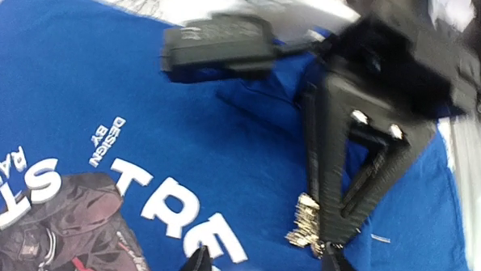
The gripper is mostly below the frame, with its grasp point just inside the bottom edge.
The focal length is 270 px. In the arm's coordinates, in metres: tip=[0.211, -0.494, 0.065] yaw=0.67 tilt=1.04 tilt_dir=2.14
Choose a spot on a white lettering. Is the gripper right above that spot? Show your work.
White lettering: at (155, 208)
Spot straight below the gripper: (251, 268)
Offset right in the image ≈ -0.057 m
Offset up in the image ≈ 0.031 m
Image right, in the arm's axes = (cos(yaw), sin(yaw)) = (cos(0.67), sin(0.67)) = (0.784, 0.621)
Image up, in the arm's axes = (-sin(yaw), cos(yaw)) = (-0.621, 0.784)
Move = offset right × image right + offset up × image up = -0.057 × (0.784, 0.621) + 0.031 × (-0.621, 0.784) = (-0.064, -0.011) m
Target = tip + move = (0.211, -0.494) + (-0.064, -0.011) = (0.147, -0.505) m
Distance to move = √((-0.064)² + (-0.011)²) = 0.065 m
Lined up (within 0.02 m)? 0.065 ≥ 0.02, so no
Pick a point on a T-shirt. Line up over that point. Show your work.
T-shirt: at (130, 169)
Spot straight below the gripper: (251, 268)
Offset right in the image ≈ -0.077 m
Offset up in the image ≈ 0.054 m
Image right, in the arm's axes = (cos(yaw), sin(yaw)) = (cos(0.67), sin(0.67)) = (0.784, 0.621)
Image up, in the arm's axes = (-sin(yaw), cos(yaw)) = (-0.621, 0.784)
Move = offset right × image right + offset up × image up = -0.077 × (0.784, 0.621) + 0.054 × (-0.621, 0.784) = (-0.094, -0.005) m
Target = tip + move = (0.211, -0.494) + (-0.094, -0.005) = (0.117, -0.499) m
Distance to move = √((-0.094)² + (-0.005)²) = 0.094 m
Lined up before the move (within 0.02 m)? 0.094 ≥ 0.02, so no
